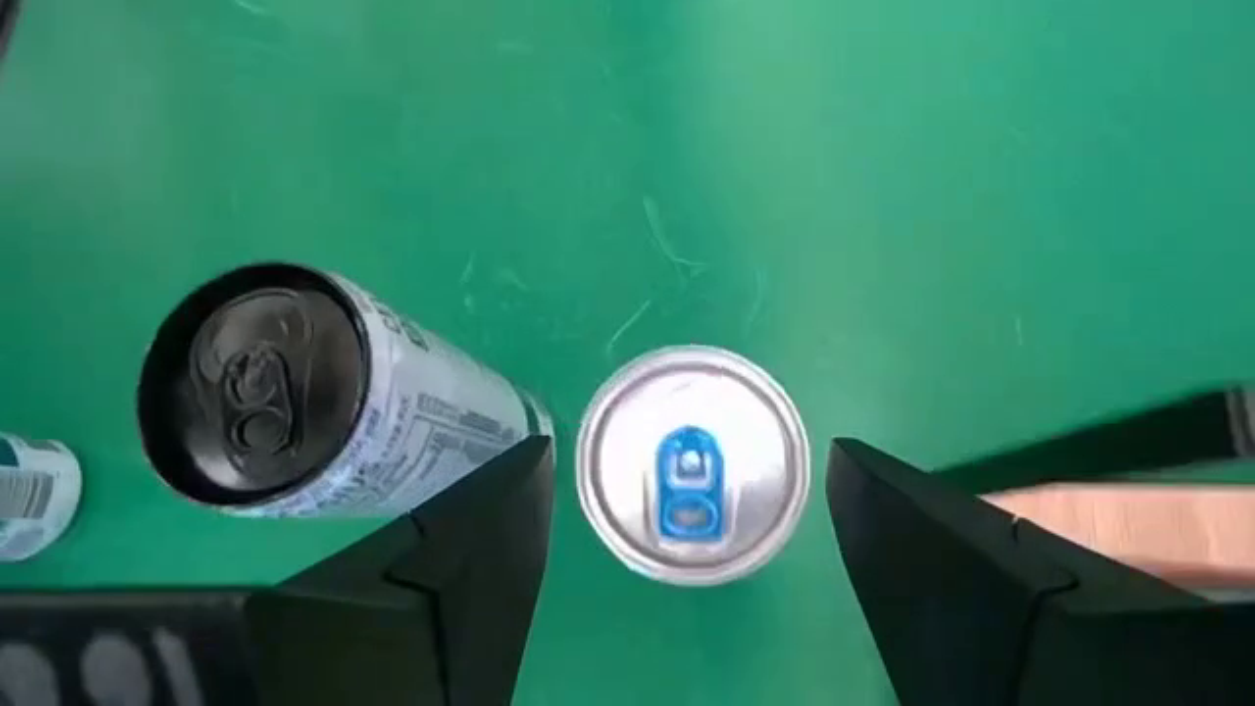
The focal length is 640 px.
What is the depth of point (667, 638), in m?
0.258
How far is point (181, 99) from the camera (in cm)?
36.5
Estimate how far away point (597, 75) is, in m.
0.331
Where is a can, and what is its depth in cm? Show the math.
Position in the image: (691, 448)
Edges: (577, 465), (808, 465)
Size in the image = 808 - 577 = 231 px
True size ≈ 5.0 cm
Depth = focal length · true size / size in the image = 640 · 5.0 / 231 = 13.9 cm
